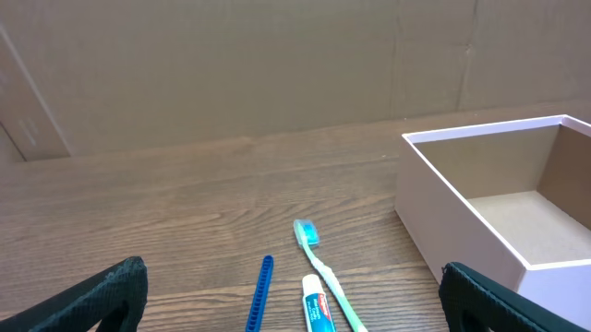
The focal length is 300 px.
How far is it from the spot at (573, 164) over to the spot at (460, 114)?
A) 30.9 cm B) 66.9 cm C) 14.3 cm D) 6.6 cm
A

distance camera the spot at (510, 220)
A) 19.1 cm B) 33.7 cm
B

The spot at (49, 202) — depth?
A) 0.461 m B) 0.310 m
A

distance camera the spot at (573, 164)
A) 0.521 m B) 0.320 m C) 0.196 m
B

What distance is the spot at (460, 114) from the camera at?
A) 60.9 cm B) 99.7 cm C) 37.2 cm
A

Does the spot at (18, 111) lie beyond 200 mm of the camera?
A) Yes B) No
A

